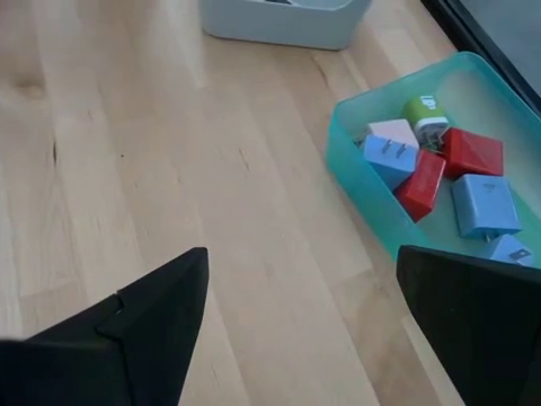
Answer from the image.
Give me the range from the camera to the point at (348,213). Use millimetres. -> The depth is 347 mm.
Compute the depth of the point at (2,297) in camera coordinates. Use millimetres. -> Its depth is about 281 mm.
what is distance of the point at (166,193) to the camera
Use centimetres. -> Maybe 33.2 cm.
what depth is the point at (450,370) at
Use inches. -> 3.3 in, roughly.
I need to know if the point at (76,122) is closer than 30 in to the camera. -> Yes
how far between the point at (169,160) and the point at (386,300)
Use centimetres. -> Around 23.4 cm, point to point.
